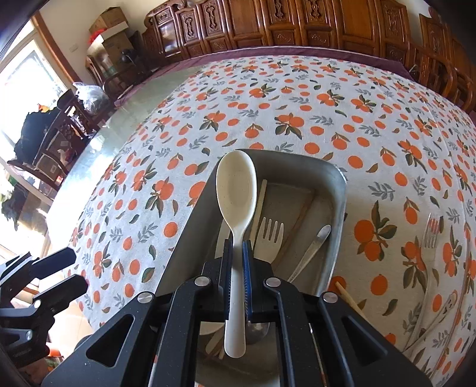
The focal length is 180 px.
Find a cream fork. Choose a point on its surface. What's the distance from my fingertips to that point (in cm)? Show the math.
Where the fingertips would meet: at (238, 251), depth ≈ 12.9 cm
Cream fork: at (267, 250), depth ≈ 16.6 cm
Forward = object depth − fingertip depth = 16.6 − 12.9 = 3.7 cm
Right of the fingertips ≈ 2.8 cm
Down from the fingertips ≈ 1.0 cm
Straight-line distance = √(forward² + right² + down²) = √(3.7² + 2.8² + 1.0²) = 4.7 cm
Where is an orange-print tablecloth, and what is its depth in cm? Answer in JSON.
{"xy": [297, 119], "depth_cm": 25.7}
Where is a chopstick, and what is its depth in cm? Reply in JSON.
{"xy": [350, 297], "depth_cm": 13.0}
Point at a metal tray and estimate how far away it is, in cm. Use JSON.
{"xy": [339, 190], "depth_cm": 14.5}
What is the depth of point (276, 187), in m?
0.204
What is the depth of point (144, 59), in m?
1.219
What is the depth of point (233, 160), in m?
0.150
